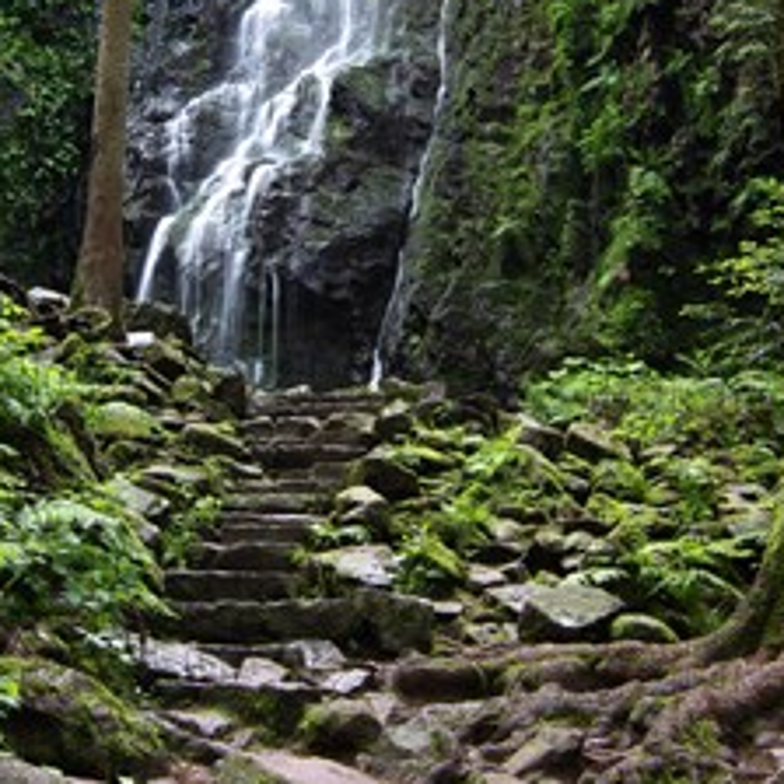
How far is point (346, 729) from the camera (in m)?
5.316
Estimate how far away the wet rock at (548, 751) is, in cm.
496.1
